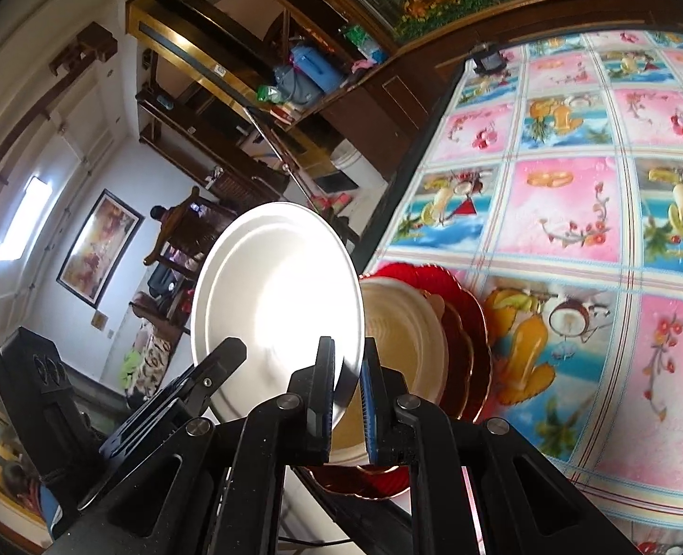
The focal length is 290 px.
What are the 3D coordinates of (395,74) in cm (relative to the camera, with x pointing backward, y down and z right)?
(-117.3, -100.5, 26.4)

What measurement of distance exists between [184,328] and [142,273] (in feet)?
5.302

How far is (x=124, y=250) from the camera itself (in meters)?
3.695

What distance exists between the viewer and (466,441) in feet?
0.213

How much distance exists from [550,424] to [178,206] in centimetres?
137.5

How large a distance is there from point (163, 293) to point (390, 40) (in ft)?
13.609

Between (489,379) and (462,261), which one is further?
(462,261)

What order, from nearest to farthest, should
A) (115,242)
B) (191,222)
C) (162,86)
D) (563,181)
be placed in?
(563,181) < (191,222) < (162,86) < (115,242)

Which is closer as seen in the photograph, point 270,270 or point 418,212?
point 270,270

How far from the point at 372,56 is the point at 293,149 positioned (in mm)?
1141

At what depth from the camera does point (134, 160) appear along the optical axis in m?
3.632

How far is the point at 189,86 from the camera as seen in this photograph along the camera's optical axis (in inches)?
125.68

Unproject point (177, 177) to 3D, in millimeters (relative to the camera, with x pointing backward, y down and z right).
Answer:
(-4089, -1656, -2735)

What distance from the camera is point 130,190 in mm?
3663

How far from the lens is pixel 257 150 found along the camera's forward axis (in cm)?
394.8

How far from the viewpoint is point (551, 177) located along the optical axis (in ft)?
0.747

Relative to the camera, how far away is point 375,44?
1074mm
